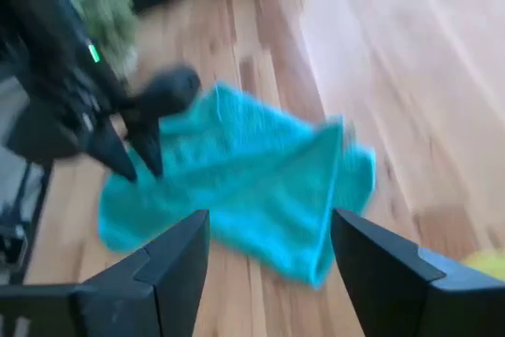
(1) What forward advance puts the fingertips level with the towel near (239, 178)? Tell me briefly.
Solution: I'd say 20 cm.
(2) Would you say the towel near (239, 178) is left or right of the gripper? Tell me briefly.
Solution: The towel near (239, 178)? left.
